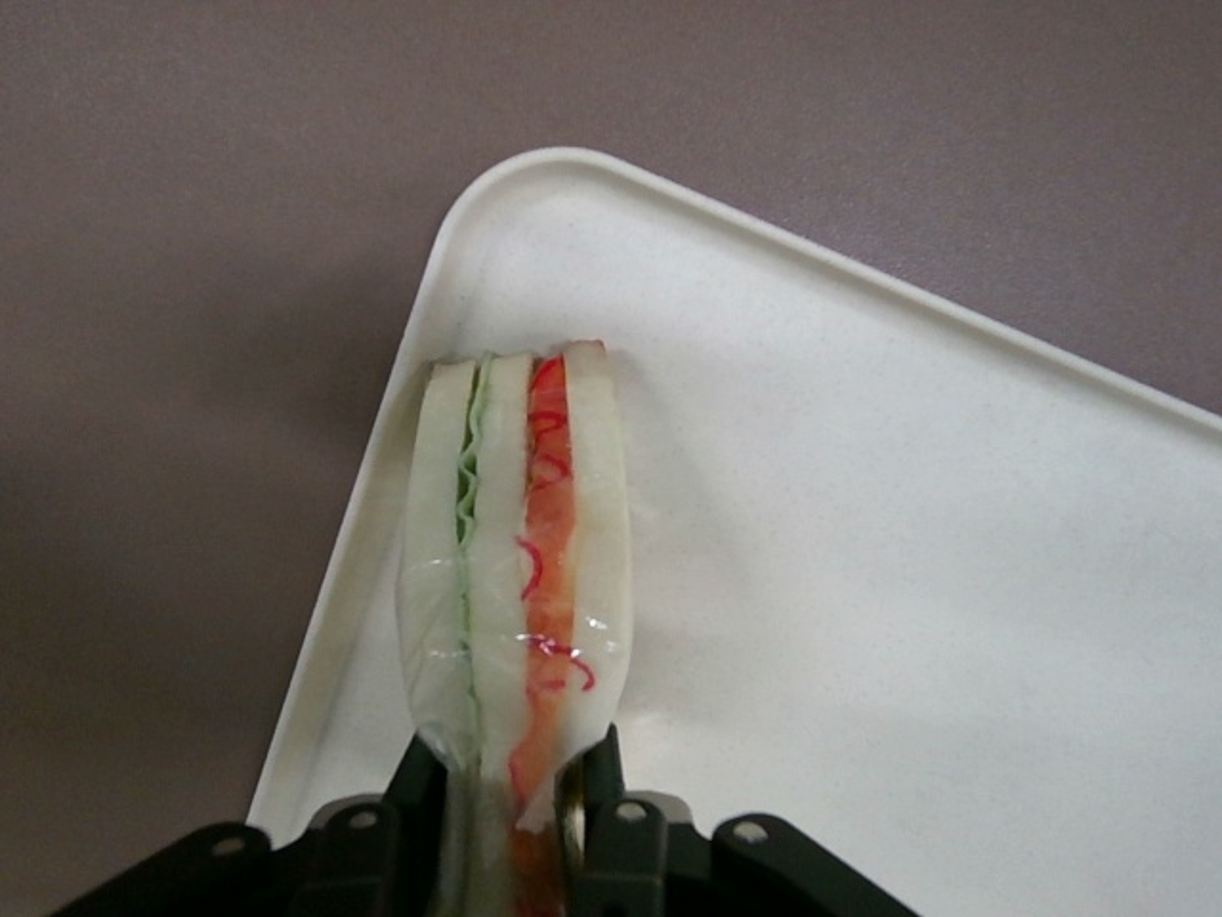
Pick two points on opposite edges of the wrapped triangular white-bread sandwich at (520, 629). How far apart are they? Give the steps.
Physical span ≈ 4.5 cm
Endpoints: (398, 629), (632, 629)
Span in pixels = 632 − 398 = 234 px
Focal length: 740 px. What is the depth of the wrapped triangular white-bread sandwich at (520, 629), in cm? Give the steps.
Distance from the camera = focal length × physical span / span in pixels = 740 × 4.5 / 234 = 14.2 cm
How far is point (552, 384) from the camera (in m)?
0.168
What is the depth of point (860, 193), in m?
0.193
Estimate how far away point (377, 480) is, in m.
0.208
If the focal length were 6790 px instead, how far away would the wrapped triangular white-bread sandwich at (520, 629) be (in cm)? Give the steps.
Distance from the camera = focal length × physical span / span in pixels = 6790 × 4.5 / 234 = 130.6 cm
